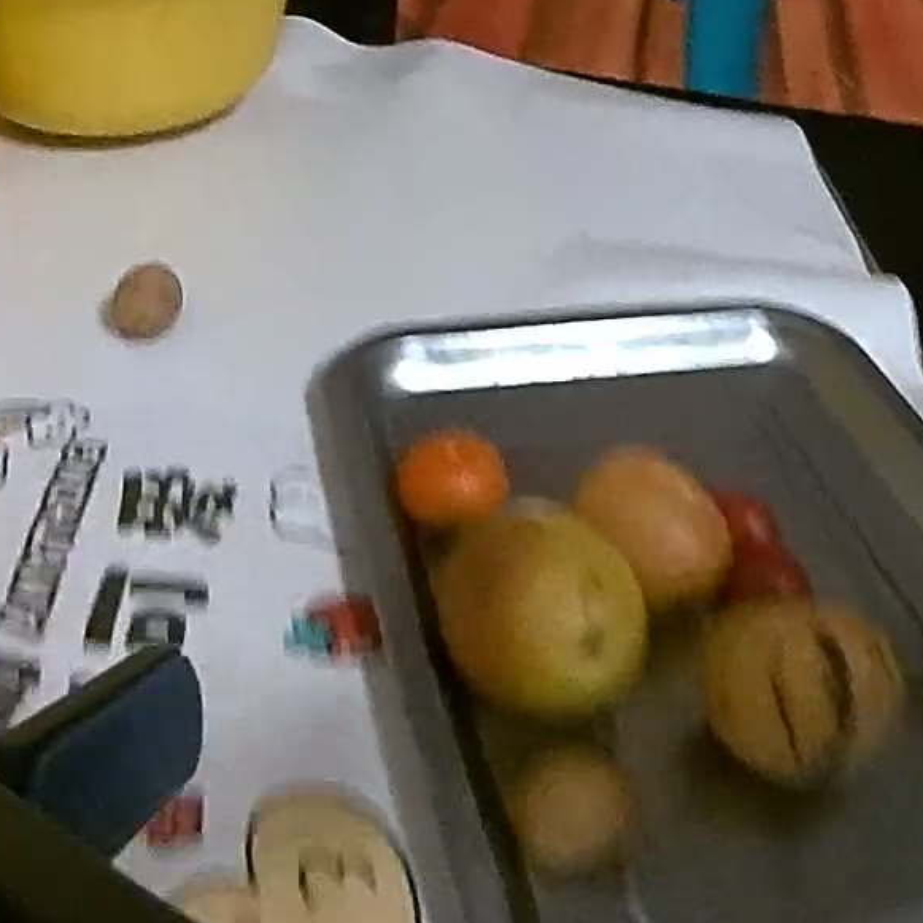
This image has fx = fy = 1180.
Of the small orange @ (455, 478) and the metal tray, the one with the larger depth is the small orange.
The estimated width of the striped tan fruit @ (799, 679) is 5.1 cm.
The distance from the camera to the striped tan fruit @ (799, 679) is 27.9 cm.
